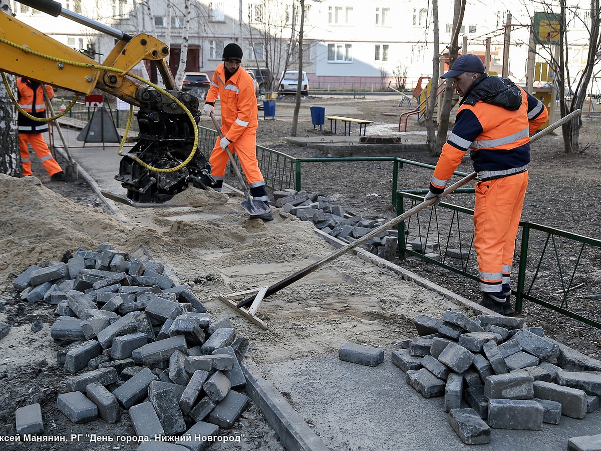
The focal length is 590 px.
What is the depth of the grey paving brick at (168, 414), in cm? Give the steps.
Edges: (160, 389), (175, 435)
Physical size ≈ 25.5 cm
Size in pixels = √((175 − 160)² + (435 − 389)²) = 48 px
Distance = focal length × physical size ÷ size in pixels = 590 × 25.5 ÷ 48 = 313.4 cm
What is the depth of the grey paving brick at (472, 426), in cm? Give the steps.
Edges: (453, 408), (484, 443)
Physical size ≈ 23.0 cm
Size in pixels = √((484 − 453)² + (443 − 408)²) = 47 px
Distance = focal length × physical size ÷ size in pixels = 590 × 23.0 ÷ 47 = 288.7 cm
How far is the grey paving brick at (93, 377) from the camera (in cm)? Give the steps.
Edges: (67, 388), (117, 373)
Physical size ≈ 30.1 cm
Size in pixels = √((117 − 67)² + (388 − 373)²) = 52 px
Distance = focal length × physical size ÷ size in pixels = 590 × 30.1 ÷ 52 = 341.5 cm
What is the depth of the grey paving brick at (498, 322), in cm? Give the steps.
Edges: (478, 319), (523, 324)
Physical size ≈ 29.4 cm
Size in pixels = √((523 − 478)² + (324 − 319)²) = 45 px
Distance = focal length × physical size ÷ size in pixels = 590 × 29.4 ÷ 45 = 385.5 cm
